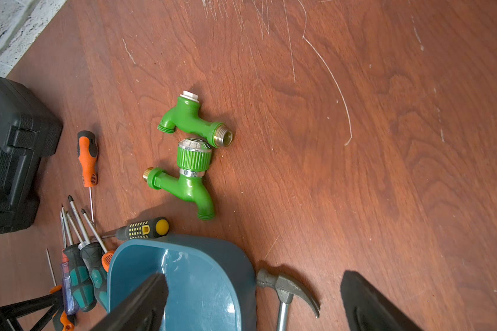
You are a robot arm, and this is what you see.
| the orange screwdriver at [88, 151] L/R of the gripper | Left |
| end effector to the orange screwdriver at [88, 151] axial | 22.6 centimeters |
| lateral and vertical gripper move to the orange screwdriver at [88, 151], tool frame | Left 26.9 centimeters; down 2.1 centimeters |
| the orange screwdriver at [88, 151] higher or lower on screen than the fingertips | Higher |
